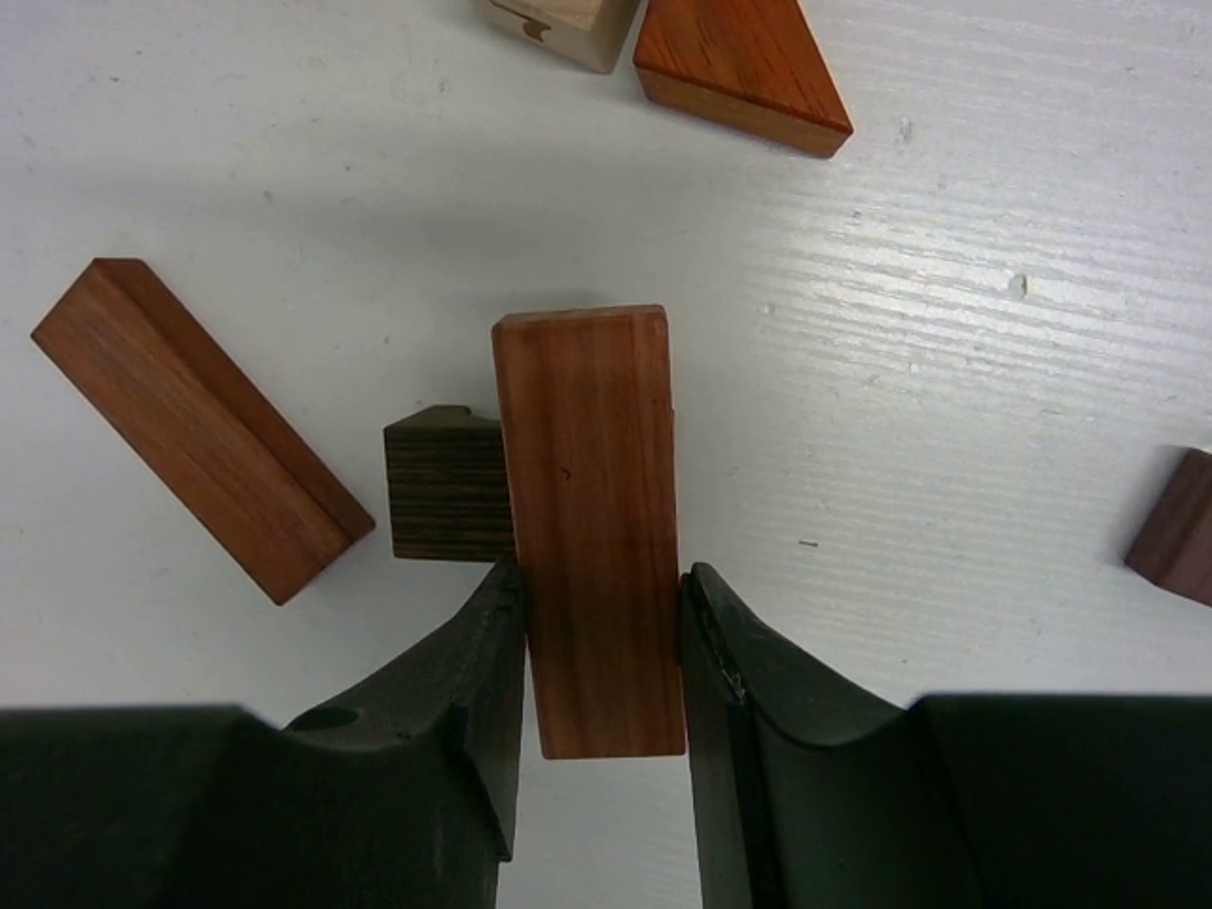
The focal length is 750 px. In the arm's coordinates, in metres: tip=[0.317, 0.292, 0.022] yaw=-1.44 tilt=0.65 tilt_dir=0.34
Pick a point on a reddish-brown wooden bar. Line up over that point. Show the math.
Reddish-brown wooden bar: pixel (589, 512)
Where the gripper would land: (605, 576)
Gap right in the picture ≈ 0.000 m
Gap up in the picture ≈ 0.018 m
Picture right, in the arm's axes = (cos(yaw), sin(yaw)) = (cos(-1.44), sin(-1.44)) = (0.130, -0.991)
Picture up, in the arm's axes = (-sin(yaw), cos(yaw)) = (0.991, 0.130)
Move = gap right * picture right + gap up * picture up = 0.000 * (0.130, -0.991) + 0.018 * (0.991, 0.130) = (0.018, 0.002) m
New position = tip + move = (0.317, 0.292) + (0.018, 0.002) = (0.335, 0.294) m
Length of the move = sqrt(0.018^2 + 0.002^2) = 0.018 m
Lined up already (within 0.02 m)? 0.018 < 0.02, so yes
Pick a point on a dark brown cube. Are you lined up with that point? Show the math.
Dark brown cube: pixel (449, 489)
Where the gripper would land: (605, 576)
Gap right in the picture ≈ -0.033 m
Gap up in the picture ≈ 0.016 m
Picture right, in the arm's axes = (cos(yaw), sin(yaw)) = (cos(-1.44), sin(-1.44)) = (0.130, -0.991)
Picture up, in the arm's axes = (-sin(yaw), cos(yaw)) = (0.991, 0.130)
Move = gap right * picture right + gap up * picture up = -0.033 * (0.130, -0.991) + 0.016 * (0.991, 0.130) = (0.012, 0.035) m
New position = tip + move = (0.317, 0.292) + (0.012, 0.035) = (0.329, 0.327) m
Length of the move = sqrt(0.012^2 + 0.035^2) = 0.037 m
Lined up (within 0.02 m)? 0.037 >= 0.02, so no
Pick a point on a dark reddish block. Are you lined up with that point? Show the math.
Dark reddish block: pixel (1178, 527)
Where the gripper would land: (605, 576)
Gap right in the picture ≈ 0.119 m
Gap up in the picture ≈ 0.006 m
Picture right, in the arm's axes = (cos(yaw), sin(yaw)) = (cos(-1.44), sin(-1.44)) = (0.130, -0.991)
Picture up, in the arm's axes = (-sin(yaw), cos(yaw)) = (0.991, 0.130)
Move = gap right * picture right + gap up * picture up = 0.119 * (0.130, -0.991) + 0.006 * (0.991, 0.130) = (0.021, -0.117) m
New position = tip + move = (0.317, 0.292) + (0.021, -0.117) = (0.338, 0.175) m
Length of the move = sqrt(0.021^2 + (-0.117)^2) = 0.119 m
Lined up (within 0.02 m)? 0.119 >= 0.02, so no
